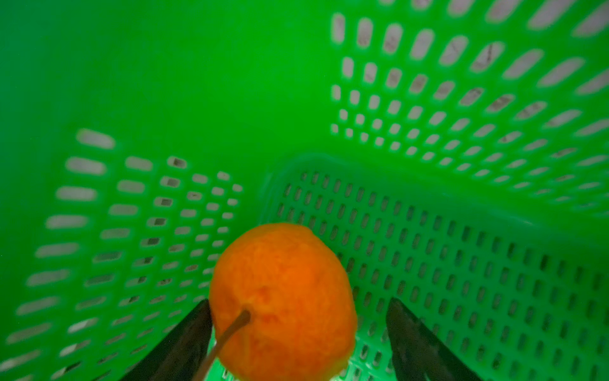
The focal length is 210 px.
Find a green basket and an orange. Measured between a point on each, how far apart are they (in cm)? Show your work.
Green basket: at (461, 99), depth ≈ 7.2 cm
Orange: at (283, 303), depth ≈ 8.0 cm
Offset in the image plane ≈ 9.2 cm
Depth offset = 8.0 − 7.2 = 0.8 cm
Straight-line distance = √(offset in the image plane² + depth offset²) = √(9.2² + 0.8²) = 9.2 cm
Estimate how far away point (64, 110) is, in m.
0.053
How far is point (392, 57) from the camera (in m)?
0.068
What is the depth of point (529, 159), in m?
0.079
